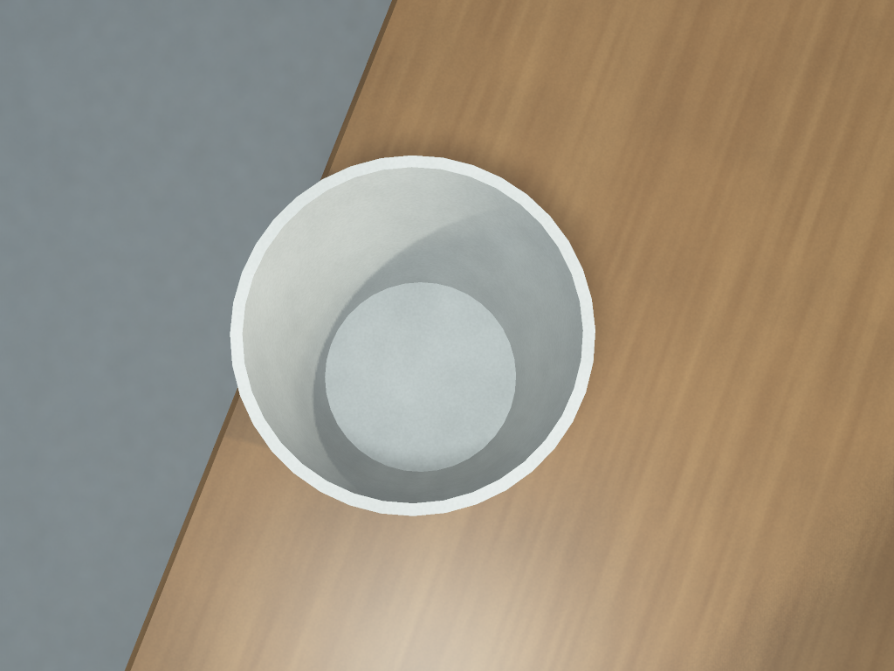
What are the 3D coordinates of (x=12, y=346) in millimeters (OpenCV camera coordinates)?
(-377, 9, 1304)

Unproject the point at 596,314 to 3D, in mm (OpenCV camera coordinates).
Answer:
(45, -6, 449)

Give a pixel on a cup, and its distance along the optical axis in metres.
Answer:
[412, 335], 0.445 metres

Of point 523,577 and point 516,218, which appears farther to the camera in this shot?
point 523,577

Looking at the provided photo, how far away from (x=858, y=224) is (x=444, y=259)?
128 mm

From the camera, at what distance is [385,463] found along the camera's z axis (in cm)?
43.9

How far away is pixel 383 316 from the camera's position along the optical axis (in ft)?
1.462

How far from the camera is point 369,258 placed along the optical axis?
421 mm

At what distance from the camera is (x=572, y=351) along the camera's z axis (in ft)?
1.230

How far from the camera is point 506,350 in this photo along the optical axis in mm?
444

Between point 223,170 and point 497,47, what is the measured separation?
893 millimetres

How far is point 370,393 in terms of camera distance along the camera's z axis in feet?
1.450

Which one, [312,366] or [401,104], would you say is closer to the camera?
[312,366]

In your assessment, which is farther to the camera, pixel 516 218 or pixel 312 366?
pixel 312 366

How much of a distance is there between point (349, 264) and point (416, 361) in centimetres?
4.2

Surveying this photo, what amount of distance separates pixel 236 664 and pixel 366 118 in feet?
0.549

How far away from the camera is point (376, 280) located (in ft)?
1.438

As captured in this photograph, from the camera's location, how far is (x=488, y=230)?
39.7cm
